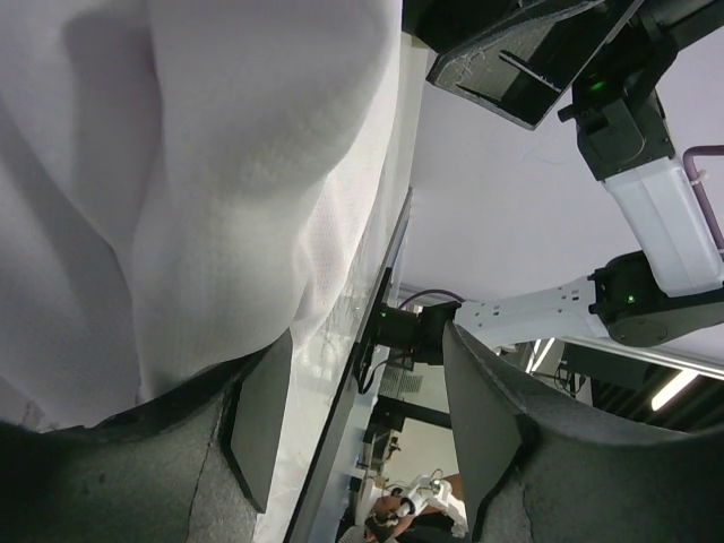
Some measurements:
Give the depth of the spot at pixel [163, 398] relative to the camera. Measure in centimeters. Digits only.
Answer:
8.4
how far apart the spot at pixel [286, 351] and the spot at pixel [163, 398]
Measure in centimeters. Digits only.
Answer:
5.5
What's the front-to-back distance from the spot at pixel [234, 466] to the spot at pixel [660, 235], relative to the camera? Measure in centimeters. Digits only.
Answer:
30.8
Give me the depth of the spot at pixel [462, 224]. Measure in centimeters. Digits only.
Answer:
91.5
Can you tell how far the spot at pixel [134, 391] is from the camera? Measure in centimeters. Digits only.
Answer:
13.4
